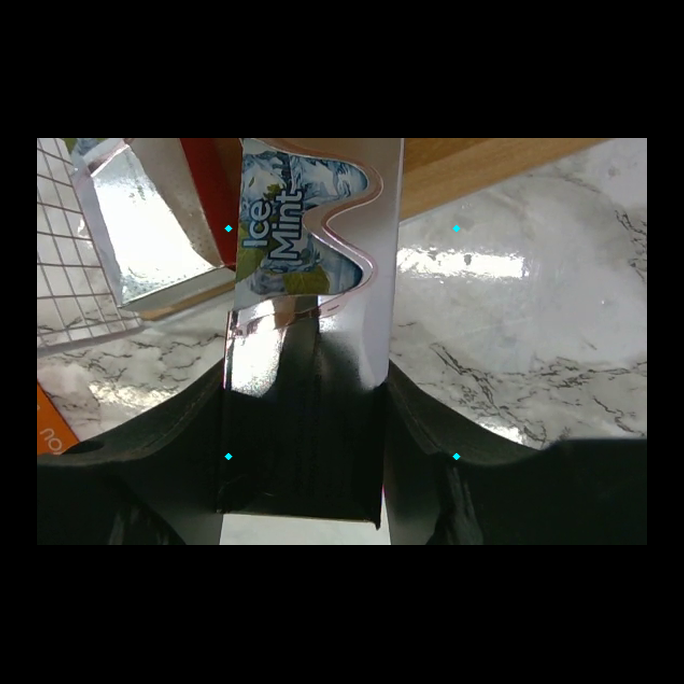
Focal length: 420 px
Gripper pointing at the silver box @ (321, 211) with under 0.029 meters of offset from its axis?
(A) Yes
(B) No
B

